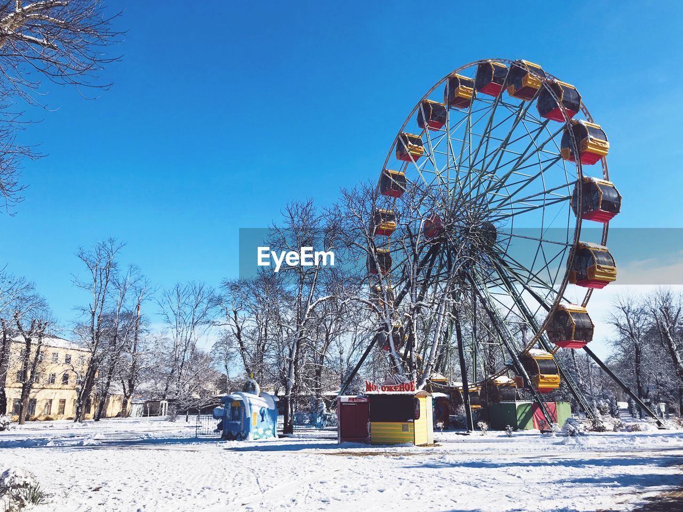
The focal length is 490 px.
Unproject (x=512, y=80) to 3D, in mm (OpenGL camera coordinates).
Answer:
(7950, 8148, -22562)

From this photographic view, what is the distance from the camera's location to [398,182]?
27.8 meters

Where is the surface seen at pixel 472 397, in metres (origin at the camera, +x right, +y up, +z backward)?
(8.13, -8.76, -30.14)

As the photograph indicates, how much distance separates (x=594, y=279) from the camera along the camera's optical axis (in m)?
19.4

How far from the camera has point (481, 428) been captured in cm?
2388

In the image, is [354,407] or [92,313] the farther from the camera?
[92,313]

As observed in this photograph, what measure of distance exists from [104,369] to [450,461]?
3141cm

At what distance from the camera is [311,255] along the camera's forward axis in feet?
84.0

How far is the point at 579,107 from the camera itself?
21391mm

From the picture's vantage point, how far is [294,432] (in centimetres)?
2542

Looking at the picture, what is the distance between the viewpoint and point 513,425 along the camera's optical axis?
25.1 metres

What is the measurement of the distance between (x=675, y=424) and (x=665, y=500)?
21214mm

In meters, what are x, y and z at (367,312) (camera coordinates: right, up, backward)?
(1.23, -2.69, -23.16)

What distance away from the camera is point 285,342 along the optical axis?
73.6ft

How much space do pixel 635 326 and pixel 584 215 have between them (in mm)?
24769

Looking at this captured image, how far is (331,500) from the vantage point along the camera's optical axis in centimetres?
774

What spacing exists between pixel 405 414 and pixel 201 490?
10453mm

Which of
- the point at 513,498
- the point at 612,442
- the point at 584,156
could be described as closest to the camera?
the point at 513,498

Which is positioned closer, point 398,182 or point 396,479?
point 396,479

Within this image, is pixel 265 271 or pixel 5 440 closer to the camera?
pixel 5 440

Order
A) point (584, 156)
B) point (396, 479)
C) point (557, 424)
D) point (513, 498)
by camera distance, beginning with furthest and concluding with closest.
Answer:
point (557, 424) > point (584, 156) > point (396, 479) > point (513, 498)

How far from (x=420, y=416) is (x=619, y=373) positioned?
149 feet

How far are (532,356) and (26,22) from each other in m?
21.5
